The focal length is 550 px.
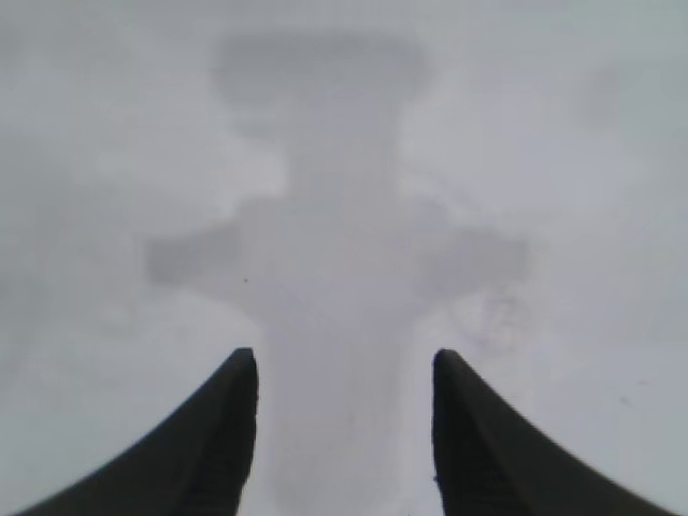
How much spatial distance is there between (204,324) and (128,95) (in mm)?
113

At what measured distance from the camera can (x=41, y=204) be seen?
261 millimetres

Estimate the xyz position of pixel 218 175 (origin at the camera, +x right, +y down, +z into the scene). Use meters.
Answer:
(-0.060, -0.033, 0.259)

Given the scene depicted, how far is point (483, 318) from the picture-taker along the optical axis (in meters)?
0.276

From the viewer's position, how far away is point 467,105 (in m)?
0.255

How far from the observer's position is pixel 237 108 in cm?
25.3

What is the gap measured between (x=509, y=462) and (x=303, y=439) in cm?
22.4

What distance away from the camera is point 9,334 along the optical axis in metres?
0.273

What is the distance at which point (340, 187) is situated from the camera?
0.262 meters

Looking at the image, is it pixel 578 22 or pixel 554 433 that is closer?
pixel 578 22

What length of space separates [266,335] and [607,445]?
0.187 meters

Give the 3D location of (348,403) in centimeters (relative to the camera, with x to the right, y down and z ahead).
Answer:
(0.1, 8.1, 28.4)

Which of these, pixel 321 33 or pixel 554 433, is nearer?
pixel 321 33

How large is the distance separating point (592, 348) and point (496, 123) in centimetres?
12.4

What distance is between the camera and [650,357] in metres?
0.282

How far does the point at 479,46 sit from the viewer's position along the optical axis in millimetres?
250

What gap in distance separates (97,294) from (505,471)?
24.1 cm

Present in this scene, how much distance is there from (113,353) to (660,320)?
27.3cm

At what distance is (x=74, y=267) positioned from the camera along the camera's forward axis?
0.877 feet

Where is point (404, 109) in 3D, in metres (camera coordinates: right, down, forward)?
(0.026, -0.063, 0.255)
